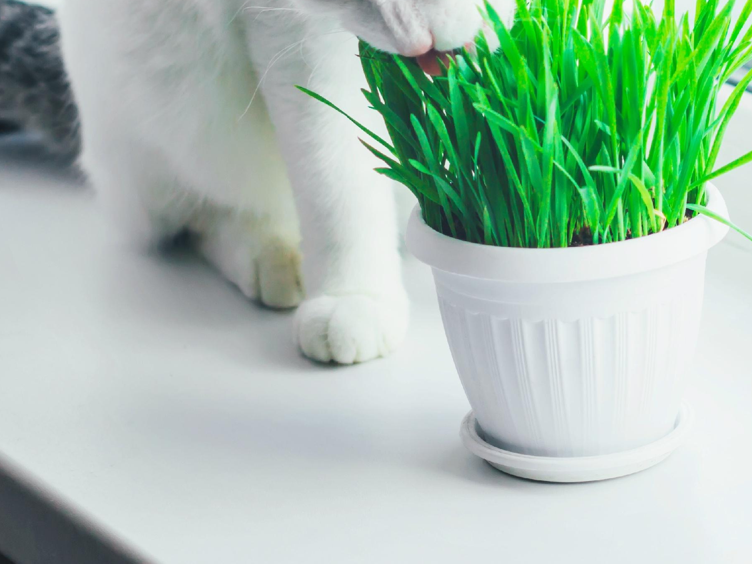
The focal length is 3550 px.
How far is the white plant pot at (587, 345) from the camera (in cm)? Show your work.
Edges: (406, 229), (728, 229)
Real span ≈ 13.7 cm
Span in pixels = 728 - 406 = 322 px
Distance from the camera = focal length · real span / span in pixels = 3550 · 13.7 / 322 = 151.0 cm
